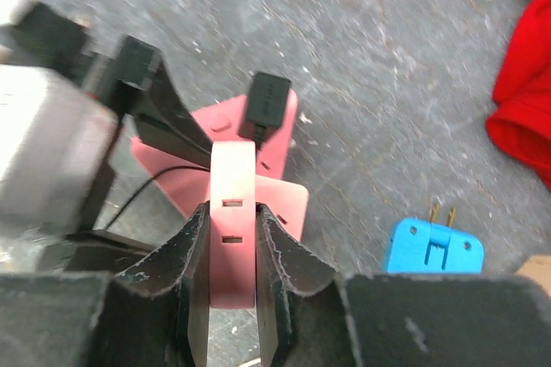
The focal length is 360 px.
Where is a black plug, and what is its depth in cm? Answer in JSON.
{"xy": [269, 90], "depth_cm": 23.2}
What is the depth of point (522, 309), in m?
0.032
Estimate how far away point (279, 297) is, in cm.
6.1
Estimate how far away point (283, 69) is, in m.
0.321
